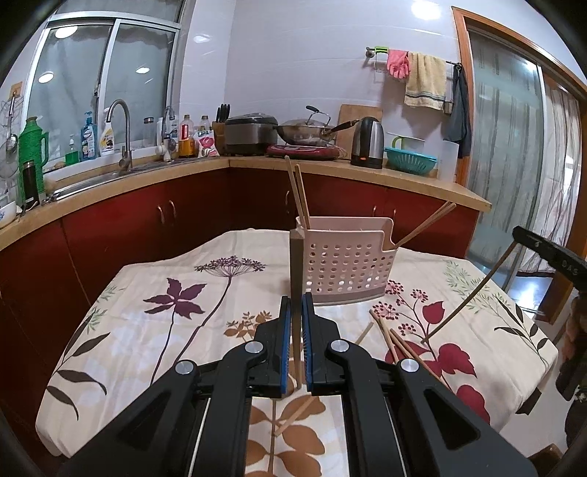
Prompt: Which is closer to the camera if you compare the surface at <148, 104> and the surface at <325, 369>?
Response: The surface at <325, 369> is nearer.

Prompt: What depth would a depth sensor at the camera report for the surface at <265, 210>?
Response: 39.9 inches, roughly.

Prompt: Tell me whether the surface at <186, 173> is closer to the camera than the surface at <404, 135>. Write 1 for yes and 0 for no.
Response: 1

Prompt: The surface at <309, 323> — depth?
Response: Roughly 3.8 inches from the viewpoint.

